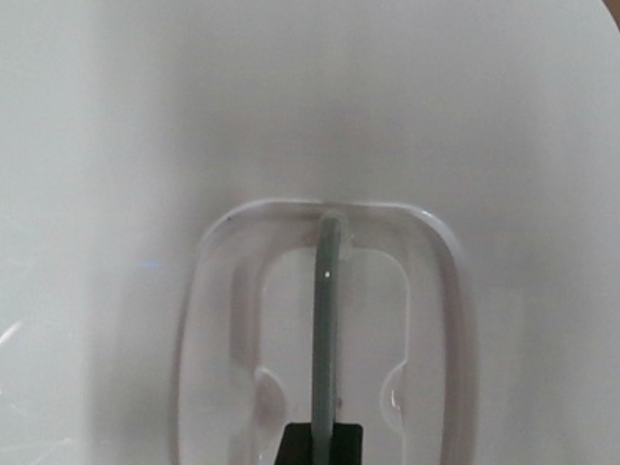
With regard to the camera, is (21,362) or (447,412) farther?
(447,412)

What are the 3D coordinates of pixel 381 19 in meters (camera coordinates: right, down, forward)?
(0.024, -0.070, 0.198)

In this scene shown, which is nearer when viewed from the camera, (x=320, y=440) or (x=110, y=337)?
(x=320, y=440)

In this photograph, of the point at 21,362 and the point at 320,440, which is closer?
the point at 320,440

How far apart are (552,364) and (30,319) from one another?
167 mm

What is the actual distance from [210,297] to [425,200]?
79 millimetres

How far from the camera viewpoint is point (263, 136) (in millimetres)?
199

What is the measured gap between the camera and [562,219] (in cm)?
20.3

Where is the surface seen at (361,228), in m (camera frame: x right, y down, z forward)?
(0.018, -0.001, 0.205)

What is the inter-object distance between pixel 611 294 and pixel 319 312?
0.351 ft

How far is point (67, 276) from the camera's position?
18.6 cm

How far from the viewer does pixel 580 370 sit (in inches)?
7.94

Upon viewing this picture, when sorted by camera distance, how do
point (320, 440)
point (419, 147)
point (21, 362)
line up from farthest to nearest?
point (419, 147)
point (21, 362)
point (320, 440)

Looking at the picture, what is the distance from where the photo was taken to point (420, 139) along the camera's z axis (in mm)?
203

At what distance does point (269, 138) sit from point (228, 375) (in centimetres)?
7.8

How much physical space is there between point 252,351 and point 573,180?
123mm

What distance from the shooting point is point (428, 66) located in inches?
7.88

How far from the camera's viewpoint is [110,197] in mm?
191

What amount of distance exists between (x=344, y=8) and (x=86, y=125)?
0.089 m

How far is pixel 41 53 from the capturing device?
18.3 cm

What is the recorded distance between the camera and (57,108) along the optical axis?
0.607 feet

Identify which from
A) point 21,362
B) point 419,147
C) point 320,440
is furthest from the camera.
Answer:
point 419,147

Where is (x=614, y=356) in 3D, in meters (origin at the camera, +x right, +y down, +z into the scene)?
(0.105, 0.043, 0.201)
